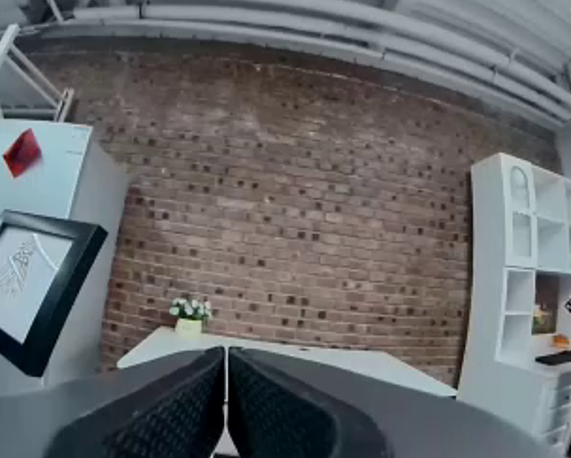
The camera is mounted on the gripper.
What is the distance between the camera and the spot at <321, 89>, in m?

Approximately 1.677 m.

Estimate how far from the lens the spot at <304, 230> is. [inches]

Approximately 61.2 in.

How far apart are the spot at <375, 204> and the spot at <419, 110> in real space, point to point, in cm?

Approximately 75.9 cm.

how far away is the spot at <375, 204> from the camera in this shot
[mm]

Approximately 1648 mm.

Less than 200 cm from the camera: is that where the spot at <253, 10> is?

Yes.

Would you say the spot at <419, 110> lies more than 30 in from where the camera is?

Yes.

